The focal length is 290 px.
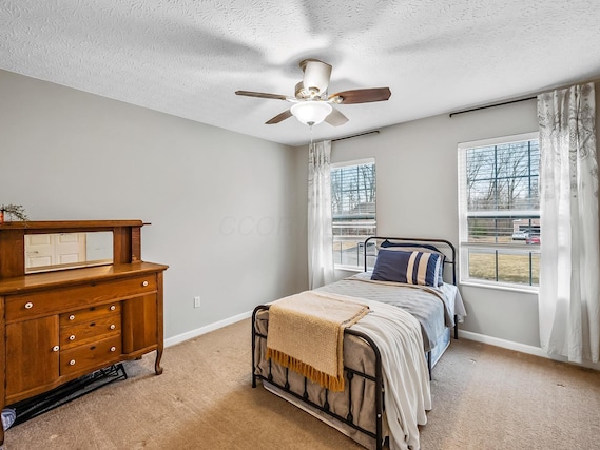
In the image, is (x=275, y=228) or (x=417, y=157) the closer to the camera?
(x=417, y=157)

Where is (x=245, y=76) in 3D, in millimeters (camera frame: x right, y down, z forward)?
(-462, -1236, 2361)

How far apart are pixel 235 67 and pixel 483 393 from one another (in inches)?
126

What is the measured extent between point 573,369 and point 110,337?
399 cm

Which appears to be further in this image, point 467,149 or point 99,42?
point 467,149

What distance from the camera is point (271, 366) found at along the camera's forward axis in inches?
90.3

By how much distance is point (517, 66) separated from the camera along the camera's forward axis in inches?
93.4

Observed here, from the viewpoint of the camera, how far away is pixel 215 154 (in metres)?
3.60

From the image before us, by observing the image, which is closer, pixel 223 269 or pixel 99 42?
pixel 99 42

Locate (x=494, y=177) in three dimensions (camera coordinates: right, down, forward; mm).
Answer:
(2084, -515, 3217)

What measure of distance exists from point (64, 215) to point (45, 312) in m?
0.92

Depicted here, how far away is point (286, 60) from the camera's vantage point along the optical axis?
2131 mm

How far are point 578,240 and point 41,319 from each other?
4311 millimetres

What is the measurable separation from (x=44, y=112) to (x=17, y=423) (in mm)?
2361

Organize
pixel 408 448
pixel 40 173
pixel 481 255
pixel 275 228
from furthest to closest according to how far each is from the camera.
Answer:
pixel 275 228
pixel 481 255
pixel 40 173
pixel 408 448

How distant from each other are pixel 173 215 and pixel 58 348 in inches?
62.7

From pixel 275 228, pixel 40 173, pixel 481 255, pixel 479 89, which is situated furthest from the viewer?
pixel 275 228

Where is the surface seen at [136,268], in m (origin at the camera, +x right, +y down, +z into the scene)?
(-1.44, 0.38, 2.46)

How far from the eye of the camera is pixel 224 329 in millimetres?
3603

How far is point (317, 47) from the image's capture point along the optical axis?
2.00 m

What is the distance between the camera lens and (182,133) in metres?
3.26

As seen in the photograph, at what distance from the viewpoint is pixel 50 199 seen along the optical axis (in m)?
2.35

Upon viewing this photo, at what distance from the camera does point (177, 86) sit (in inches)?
99.1
